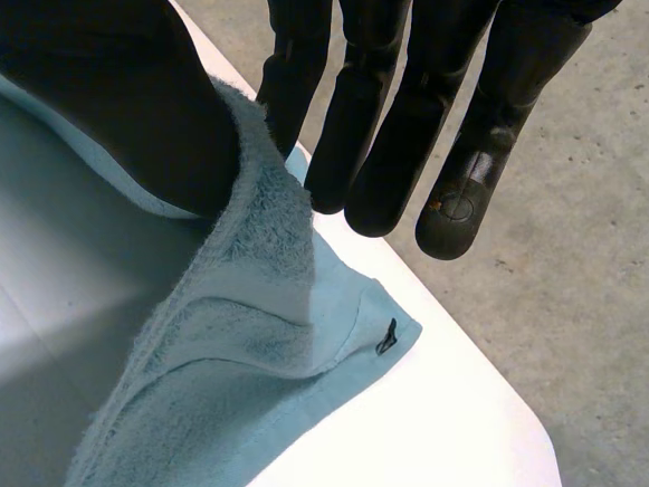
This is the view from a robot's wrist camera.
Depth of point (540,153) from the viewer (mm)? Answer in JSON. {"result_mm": 597}
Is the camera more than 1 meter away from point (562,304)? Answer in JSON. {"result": false}
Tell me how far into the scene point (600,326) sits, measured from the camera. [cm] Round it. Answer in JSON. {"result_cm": 61}
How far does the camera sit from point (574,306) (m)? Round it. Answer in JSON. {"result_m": 0.62}
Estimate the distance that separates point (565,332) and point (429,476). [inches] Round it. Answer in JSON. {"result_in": 15}
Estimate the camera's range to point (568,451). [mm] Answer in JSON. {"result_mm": 654}
